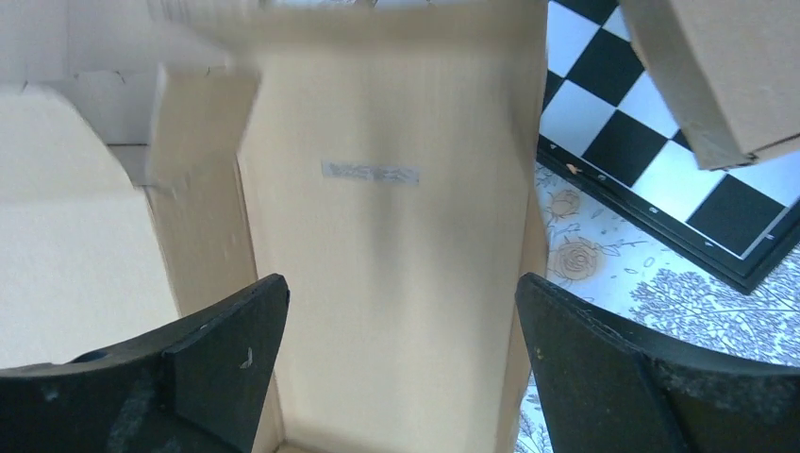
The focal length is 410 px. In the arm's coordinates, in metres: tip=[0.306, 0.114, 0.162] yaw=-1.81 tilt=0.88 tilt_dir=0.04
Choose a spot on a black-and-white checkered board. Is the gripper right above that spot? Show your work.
Black-and-white checkered board: pixel (721, 214)
Where the gripper would land: (467, 251)
Gap right in the picture ~ 0.146 m
Gap up in the picture ~ 0.022 m
Picture right, in the arm's axes = (cos(yaw), sin(yaw)) = (cos(-1.81), sin(-1.81)) = (-0.237, -0.972)
Picture up, in the arm's axes = (-sin(yaw), cos(yaw)) = (0.972, -0.237)
Move = gap right * picture right + gap up * picture up = 0.146 * (-0.237, -0.972) + 0.022 * (0.972, -0.237) = (-0.013, -0.147) m
Target = tip + move = (0.306, 0.114) + (-0.013, -0.147) = (0.293, -0.033) m
Distance to move = sqrt((-0.013)**2 + (-0.147)**2) = 0.148 m
Lined up (within 0.02 m)? 0.148 >= 0.02, so no
